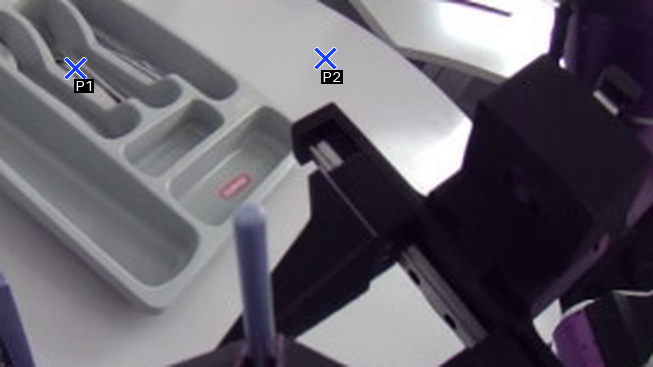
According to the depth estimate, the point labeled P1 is 53.3 centimeters from the camera.
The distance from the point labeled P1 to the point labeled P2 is 37.5 centimeters.
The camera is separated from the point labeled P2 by 79.0 centimeters.
